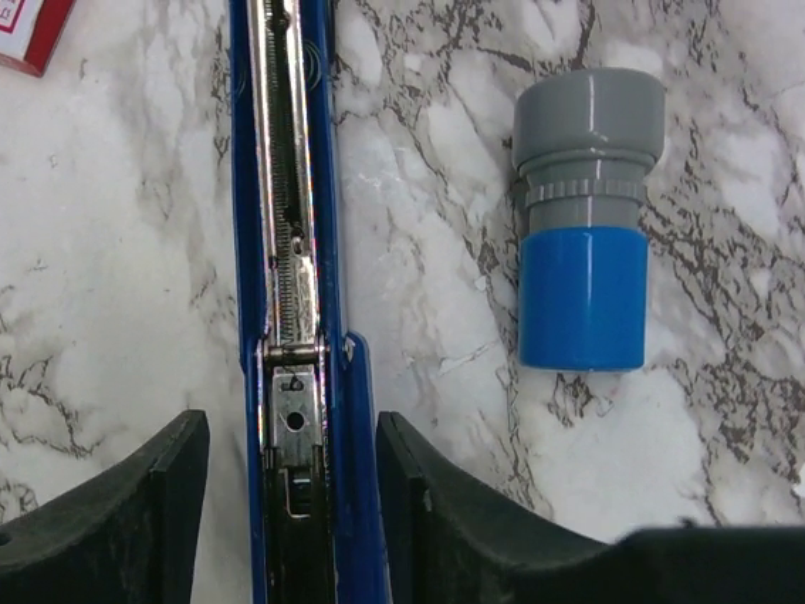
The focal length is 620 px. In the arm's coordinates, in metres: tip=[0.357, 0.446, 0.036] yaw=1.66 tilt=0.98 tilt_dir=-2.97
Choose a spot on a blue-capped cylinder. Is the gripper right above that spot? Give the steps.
Blue-capped cylinder: pixel (587, 112)
Where the gripper would land: (295, 423)
Gap right in the picture ≈ 0.066 m
Gap up in the picture ≈ 0.066 m
Picture right, in the arm's axes = (cos(yaw), sin(yaw)) = (cos(1.66), sin(1.66)) = (-0.089, 0.996)
Picture up, in the arm's axes = (-sin(yaw), cos(yaw)) = (-0.996, -0.089)
Move = gap right * picture right + gap up * picture up = 0.066 * (-0.089, 0.996) + 0.066 * (-0.996, -0.089) = (-0.072, 0.060) m
Goal = tip + move = (0.357, 0.446) + (-0.072, 0.060) = (0.285, 0.506) m
Distance to move = sqrt((-0.072)^2 + 0.060^2) = 0.094 m
Lined up (within 0.02 m)? 0.094 >= 0.02, so no
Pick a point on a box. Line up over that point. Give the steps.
Box: pixel (6, 29)
Where the gripper would land: (295, 423)
Gap right in the picture ≈ -0.085 m
Gap up in the picture ≈ 0.112 m
Picture right, in the arm's axes = (cos(yaw), sin(yaw)) = (cos(1.66), sin(1.66)) = (-0.089, 0.996)
Picture up, in the arm's axes = (-sin(yaw), cos(yaw)) = (-0.996, -0.089)
Move = gap right * picture right + gap up * picture up = -0.085 * (-0.089, 0.996) + 0.112 * (-0.996, -0.089) = (-0.104, -0.095) m
Goal = tip + move = (0.357, 0.446) + (-0.104, -0.095) = (0.253, 0.351) m
Distance to move = sqrt((-0.104)^2 + (-0.095)^2) = 0.141 m
Lined up already (within 0.02 m)? 0.141 >= 0.02, so no
